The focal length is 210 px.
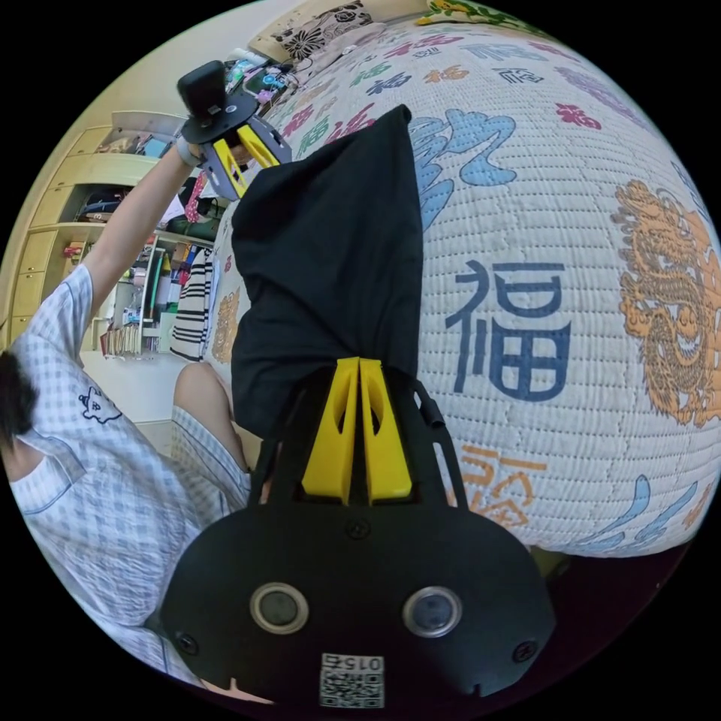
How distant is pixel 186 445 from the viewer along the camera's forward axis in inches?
12.89

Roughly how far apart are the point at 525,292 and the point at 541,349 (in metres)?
0.03

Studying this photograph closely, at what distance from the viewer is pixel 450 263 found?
113 mm

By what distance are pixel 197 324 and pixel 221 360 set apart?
0.21m

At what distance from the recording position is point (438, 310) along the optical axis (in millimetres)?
120

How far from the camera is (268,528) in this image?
0.04 meters

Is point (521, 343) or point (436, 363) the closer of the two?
point (521, 343)

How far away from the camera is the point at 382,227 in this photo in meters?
0.13

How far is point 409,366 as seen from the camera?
0.13 m

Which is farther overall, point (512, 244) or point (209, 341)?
point (209, 341)

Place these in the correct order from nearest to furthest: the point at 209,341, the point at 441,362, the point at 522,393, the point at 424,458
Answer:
the point at 424,458 → the point at 522,393 → the point at 441,362 → the point at 209,341

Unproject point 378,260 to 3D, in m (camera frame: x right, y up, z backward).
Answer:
(0.013, 0.074, -0.137)

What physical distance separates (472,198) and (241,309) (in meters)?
0.37

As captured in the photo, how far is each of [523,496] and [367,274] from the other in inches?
6.65

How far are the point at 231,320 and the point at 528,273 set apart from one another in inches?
17.64

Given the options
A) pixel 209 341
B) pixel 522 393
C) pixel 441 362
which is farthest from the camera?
pixel 209 341

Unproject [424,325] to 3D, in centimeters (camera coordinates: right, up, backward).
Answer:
(4.1, 2.5, -12.7)

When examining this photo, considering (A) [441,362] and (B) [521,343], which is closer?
(B) [521,343]

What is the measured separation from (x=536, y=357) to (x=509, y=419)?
35mm

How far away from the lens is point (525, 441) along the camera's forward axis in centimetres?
8.4

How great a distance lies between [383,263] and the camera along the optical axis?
13.7 centimetres

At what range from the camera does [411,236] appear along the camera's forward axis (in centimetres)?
12.6

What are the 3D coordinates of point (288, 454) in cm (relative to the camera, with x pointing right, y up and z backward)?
(-2.4, -3.1, -6.7)
